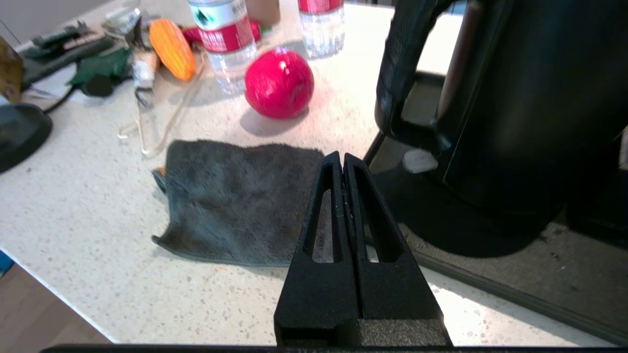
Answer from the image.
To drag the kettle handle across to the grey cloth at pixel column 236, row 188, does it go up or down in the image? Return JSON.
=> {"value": "down"}
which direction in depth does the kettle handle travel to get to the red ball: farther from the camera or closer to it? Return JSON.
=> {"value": "farther"}
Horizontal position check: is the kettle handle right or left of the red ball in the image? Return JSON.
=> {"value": "right"}
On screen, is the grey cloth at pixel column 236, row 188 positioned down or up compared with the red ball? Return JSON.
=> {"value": "down"}
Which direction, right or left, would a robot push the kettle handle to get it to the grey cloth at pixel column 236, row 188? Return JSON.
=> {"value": "left"}
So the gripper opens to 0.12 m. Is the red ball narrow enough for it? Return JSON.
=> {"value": true}
